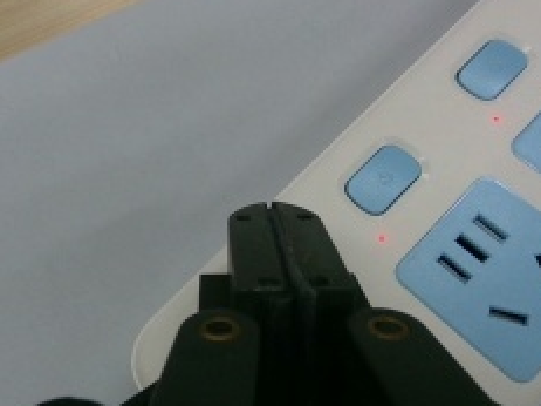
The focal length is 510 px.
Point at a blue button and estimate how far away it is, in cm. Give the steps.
Location: (497, 64)
Opposite edges: (478, 54), (508, 84)
Apparent span = sqrt((508 - 478)**2 + (84 - 54)**2) = 42 px
Real span ~ 1.1 cm
Distance = focal length * real span / apparent span = 510 * 1.1 / 42 = 13.4 cm
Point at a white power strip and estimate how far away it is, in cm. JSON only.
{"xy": [509, 188], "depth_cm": 11.6}
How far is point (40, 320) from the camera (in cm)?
14.9
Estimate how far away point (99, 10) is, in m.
0.218
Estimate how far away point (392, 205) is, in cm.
11.8
